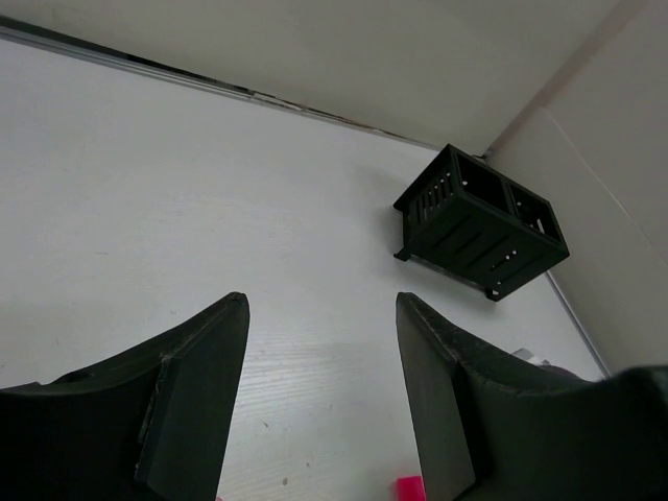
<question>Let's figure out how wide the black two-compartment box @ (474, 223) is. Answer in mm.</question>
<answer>146 mm</answer>
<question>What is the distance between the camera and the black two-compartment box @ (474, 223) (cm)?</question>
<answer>49.5 cm</answer>
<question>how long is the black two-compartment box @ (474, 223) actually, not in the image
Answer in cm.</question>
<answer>21.7 cm</answer>
